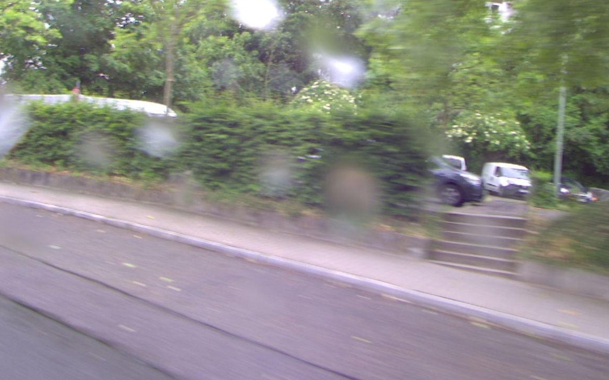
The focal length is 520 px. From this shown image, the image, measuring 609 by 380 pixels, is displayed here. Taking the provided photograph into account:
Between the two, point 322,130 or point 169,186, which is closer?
point 322,130

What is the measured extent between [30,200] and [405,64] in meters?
8.19

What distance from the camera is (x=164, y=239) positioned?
29.4ft

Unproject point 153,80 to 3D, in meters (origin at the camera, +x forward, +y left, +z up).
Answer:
(22.49, 6.59, 4.61)

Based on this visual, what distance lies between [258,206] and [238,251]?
8.65 ft

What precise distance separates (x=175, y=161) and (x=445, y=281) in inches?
282

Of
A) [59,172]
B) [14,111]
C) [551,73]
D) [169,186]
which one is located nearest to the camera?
[551,73]

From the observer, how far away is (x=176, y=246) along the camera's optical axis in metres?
8.55

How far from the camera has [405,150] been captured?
9757mm

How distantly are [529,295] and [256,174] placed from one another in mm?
6017

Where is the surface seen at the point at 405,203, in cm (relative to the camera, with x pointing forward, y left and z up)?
(991, -191, -25)

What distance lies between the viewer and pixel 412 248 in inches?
358

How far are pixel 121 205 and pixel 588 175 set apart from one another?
31074mm

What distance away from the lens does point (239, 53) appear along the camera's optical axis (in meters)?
31.2

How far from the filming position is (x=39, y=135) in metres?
14.0

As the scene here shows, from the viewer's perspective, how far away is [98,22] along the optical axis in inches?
789

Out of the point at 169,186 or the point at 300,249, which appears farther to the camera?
the point at 169,186

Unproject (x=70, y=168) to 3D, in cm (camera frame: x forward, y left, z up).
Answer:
(1371, 619, 56)

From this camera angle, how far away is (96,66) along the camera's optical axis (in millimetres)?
20267

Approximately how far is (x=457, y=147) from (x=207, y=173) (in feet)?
72.3

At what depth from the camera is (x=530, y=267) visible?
26.7ft

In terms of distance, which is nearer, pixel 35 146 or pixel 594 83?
pixel 594 83

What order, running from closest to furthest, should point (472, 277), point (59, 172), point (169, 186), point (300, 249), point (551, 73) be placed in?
1. point (472, 277)
2. point (300, 249)
3. point (551, 73)
4. point (169, 186)
5. point (59, 172)
